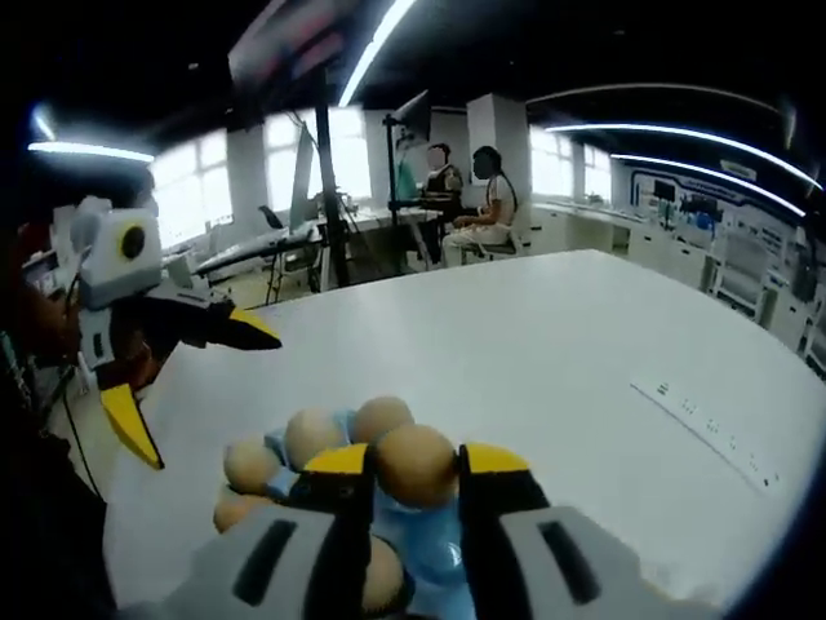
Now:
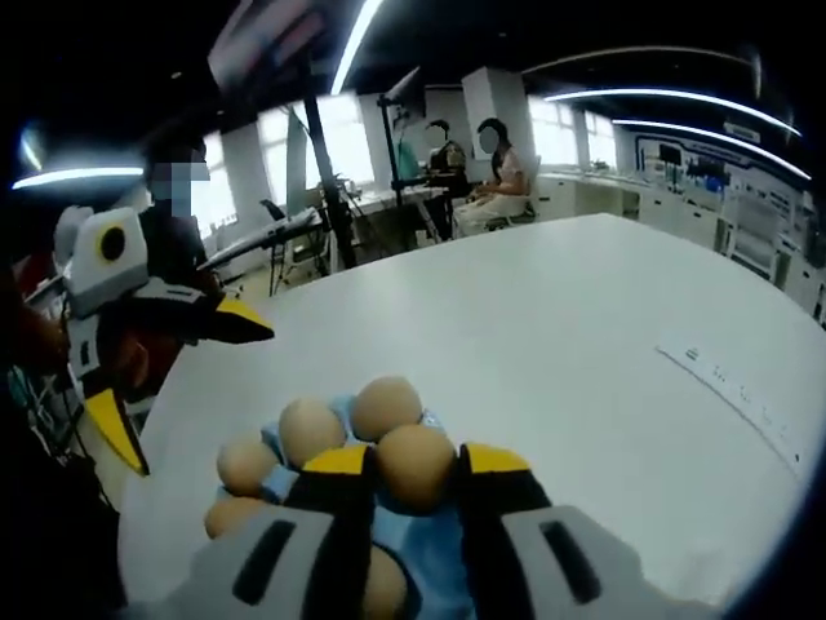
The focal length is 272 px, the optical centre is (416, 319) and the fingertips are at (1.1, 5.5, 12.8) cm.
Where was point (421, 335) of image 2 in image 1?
[414, 357]
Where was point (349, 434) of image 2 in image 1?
[348, 443]
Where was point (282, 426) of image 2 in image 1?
[287, 434]
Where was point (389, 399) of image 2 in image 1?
[385, 415]
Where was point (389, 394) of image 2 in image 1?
[385, 410]
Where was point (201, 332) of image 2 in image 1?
[211, 337]
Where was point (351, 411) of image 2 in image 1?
[351, 424]
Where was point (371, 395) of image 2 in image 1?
[369, 411]
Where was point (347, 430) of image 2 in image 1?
[347, 440]
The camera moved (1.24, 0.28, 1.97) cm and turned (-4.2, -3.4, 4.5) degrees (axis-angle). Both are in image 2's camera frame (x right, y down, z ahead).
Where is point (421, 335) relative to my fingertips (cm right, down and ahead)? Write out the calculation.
Match in image 1: (414, 357)
Lens distortion: small
Corrected for the turn = (414, 357) rotated by (4.2, 3.4, -4.5) degrees = (432, 336)
Shift in x = 432 - 421 = 11 px
Pixels from centre = 432 - 416 = 16 px
Depth = (focal length * move right - pixels from centre * move ahead) / shift = (272 * 1.24 - 16 * 1.97) / 11 = (337.28 - 31.52) / 11 = 305.76 / 11 = 27.8 cm
Right of the camera = (x - centre x) * depth / focal length = (421 - 416) * 27.8 / 272 = 0.5 cm
Down from the camera = (y - centre y) * depth / focal length = (335 - 319) * 27.8 / 272 = 1.6 cm
From the fingertips = (right, down, depth) - fingertips = (0.5, 1.6, 27.8) - (1.1, 5.5, 12.8) = (-0.6, -3.9, 15.0) cm
Is that point where the fingertips would close? no
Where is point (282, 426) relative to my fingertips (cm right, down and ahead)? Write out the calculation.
Match in image 1: (287, 434)
Lens distortion: too large to triangulate
Estimated depth: about 13.9 cm
Right of the camera: about -8.0 cm
Down from the camera: about 6.4 cm
From the fingertips = (right, down, depth) - fingertips = (-8.0, 6.4, 13.9) - (1.1, 5.5, 12.8) = (-9.1, 0.9, 1.1) cm
Is that point where the fingertips would close? no
